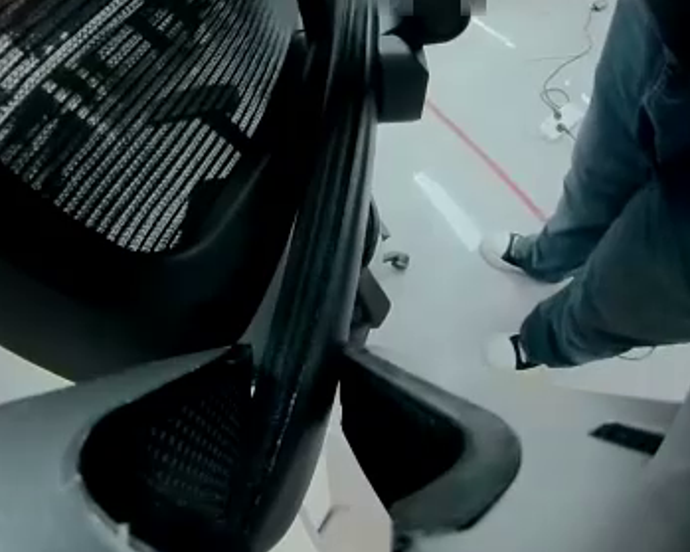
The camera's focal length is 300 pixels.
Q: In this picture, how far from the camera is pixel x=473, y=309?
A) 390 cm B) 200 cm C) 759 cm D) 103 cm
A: D
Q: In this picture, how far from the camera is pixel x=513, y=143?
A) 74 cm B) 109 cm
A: B
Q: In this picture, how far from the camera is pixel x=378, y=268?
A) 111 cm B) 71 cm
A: A
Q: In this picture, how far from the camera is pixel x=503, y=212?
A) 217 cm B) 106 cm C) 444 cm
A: B
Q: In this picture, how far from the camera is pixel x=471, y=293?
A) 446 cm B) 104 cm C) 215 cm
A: B
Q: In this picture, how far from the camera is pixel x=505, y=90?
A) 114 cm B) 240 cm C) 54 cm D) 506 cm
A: A
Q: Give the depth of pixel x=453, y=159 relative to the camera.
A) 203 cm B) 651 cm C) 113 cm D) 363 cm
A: C
